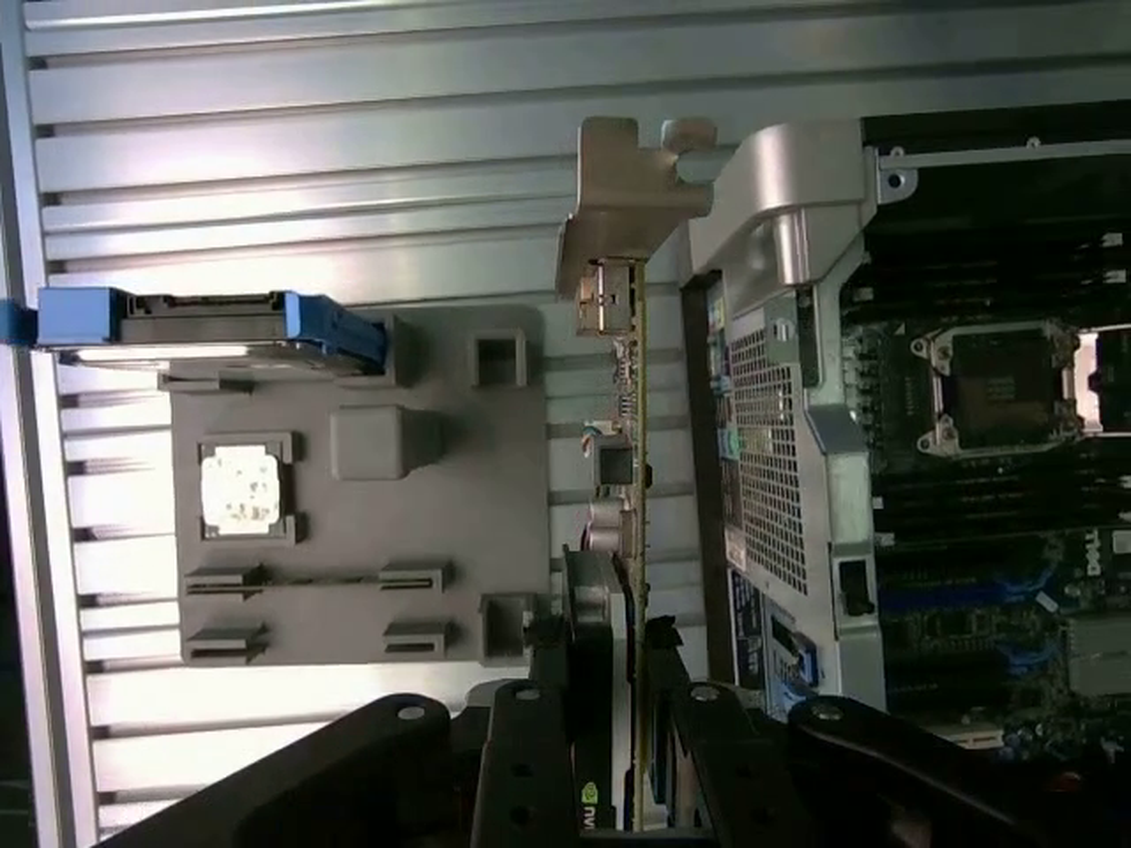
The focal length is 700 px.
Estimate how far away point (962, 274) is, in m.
0.394
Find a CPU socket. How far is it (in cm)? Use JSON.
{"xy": [1002, 389], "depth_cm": 39.7}
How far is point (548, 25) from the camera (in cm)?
40.7
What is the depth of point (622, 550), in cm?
15.6
